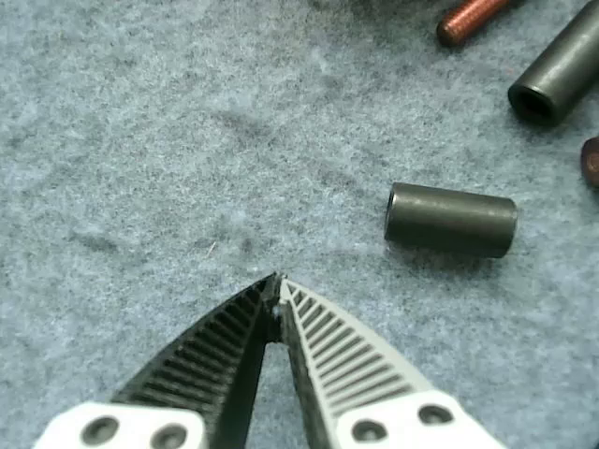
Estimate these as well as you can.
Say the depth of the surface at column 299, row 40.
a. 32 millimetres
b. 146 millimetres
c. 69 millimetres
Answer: b
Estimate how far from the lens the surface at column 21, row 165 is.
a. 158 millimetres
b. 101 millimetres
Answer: a
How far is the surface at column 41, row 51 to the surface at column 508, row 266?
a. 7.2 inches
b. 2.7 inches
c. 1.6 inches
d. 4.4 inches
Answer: a
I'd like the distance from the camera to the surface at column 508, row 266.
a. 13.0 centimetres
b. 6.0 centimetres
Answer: a
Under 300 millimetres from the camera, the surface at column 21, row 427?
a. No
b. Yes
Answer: b
